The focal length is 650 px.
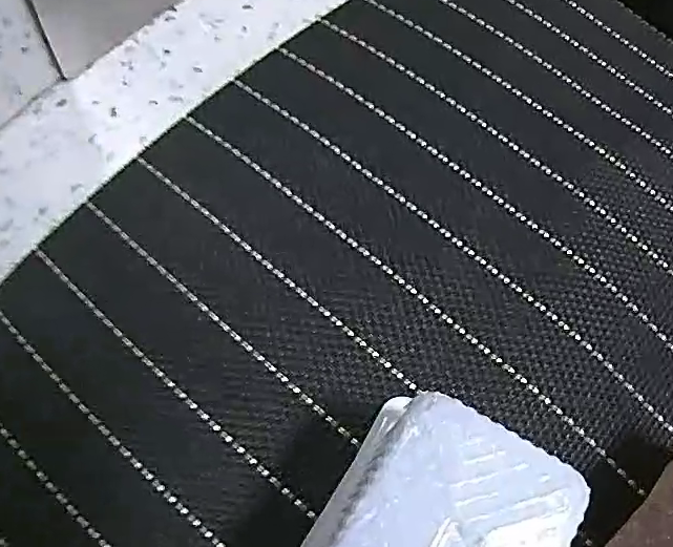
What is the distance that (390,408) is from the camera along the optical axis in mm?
146

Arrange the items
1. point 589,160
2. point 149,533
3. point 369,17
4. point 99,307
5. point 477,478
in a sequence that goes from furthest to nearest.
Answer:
1. point 369,17
2. point 589,160
3. point 99,307
4. point 149,533
5. point 477,478

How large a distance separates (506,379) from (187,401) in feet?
0.26

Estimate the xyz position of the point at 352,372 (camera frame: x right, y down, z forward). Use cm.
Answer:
(0.4, 2.4, 15.8)

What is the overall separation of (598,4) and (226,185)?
0.537 ft

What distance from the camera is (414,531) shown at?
106 millimetres

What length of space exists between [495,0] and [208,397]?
175 mm

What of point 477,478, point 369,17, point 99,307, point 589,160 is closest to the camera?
point 477,478

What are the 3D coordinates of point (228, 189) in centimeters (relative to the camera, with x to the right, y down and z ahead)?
(-3.0, -2.4, 18.1)

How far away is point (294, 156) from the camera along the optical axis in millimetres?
186

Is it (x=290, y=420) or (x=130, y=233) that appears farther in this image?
(x=130, y=233)

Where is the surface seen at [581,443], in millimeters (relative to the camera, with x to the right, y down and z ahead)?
(62, 41, 151)

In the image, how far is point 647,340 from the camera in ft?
0.54

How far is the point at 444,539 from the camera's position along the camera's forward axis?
105 mm

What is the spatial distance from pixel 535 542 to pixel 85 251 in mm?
138

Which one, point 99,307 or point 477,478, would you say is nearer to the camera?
point 477,478

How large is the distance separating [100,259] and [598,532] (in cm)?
15.0

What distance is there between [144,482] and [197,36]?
0.15 metres

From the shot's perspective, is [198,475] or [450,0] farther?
[450,0]

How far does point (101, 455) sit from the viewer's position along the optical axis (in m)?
0.15

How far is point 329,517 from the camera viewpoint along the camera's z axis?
11.8cm

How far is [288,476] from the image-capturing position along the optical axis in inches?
5.76

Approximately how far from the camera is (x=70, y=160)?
18.7 cm
